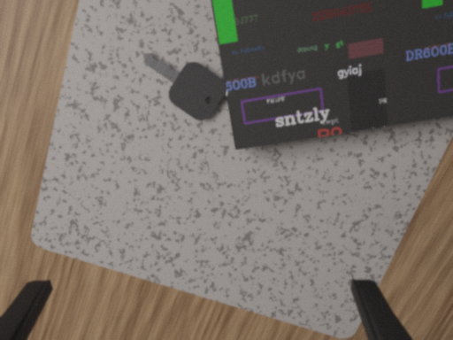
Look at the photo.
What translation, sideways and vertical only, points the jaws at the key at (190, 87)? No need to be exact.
left: 1 cm, up: 2 cm
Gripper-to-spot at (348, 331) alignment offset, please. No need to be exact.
right: 9 cm, down: 13 cm
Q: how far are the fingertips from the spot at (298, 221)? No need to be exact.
13 cm
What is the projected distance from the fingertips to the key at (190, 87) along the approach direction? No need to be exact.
12 cm
